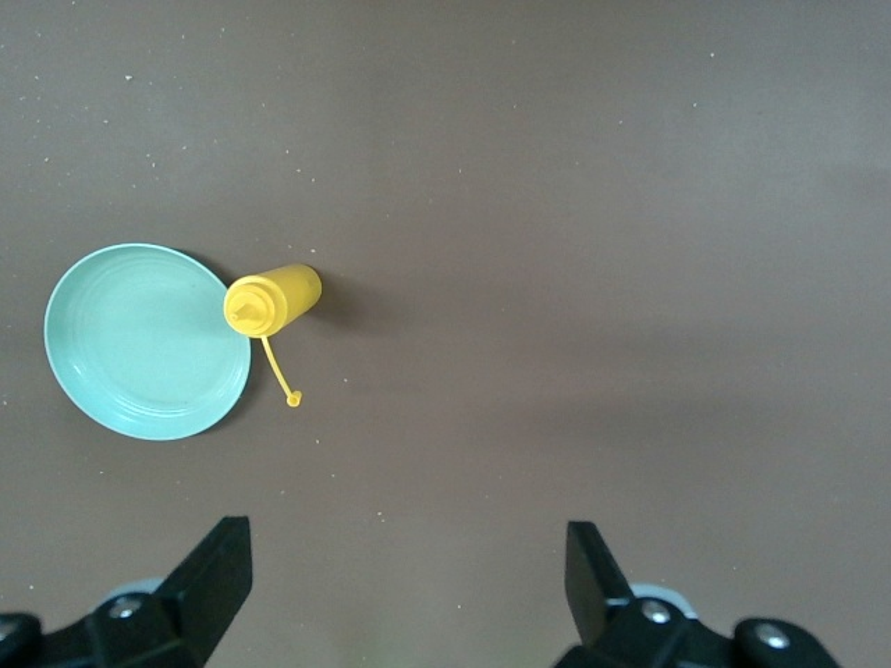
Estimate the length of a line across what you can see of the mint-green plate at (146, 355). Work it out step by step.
Real size ≈ 19.8 cm
Edges: (103, 249), (187, 436)
Apparent size = √((187 - 103)² + (436 - 249)²) = 205 px
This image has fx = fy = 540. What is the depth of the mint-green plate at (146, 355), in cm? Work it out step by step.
Depth = focal length · real size / apparent size = 540 · 19.8 / 205 = 52.2 cm
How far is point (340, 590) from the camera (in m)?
0.62
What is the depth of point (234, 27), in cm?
48.6
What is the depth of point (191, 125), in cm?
50.3
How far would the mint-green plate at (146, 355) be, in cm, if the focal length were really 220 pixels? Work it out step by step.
Depth = focal length · real size / apparent size = 220 · 19.8 / 205 = 21.2 cm
